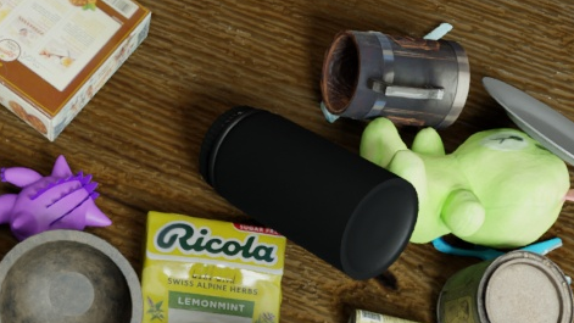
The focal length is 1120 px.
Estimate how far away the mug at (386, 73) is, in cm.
98.1
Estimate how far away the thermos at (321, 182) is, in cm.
92.0
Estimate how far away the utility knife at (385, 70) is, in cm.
105.0
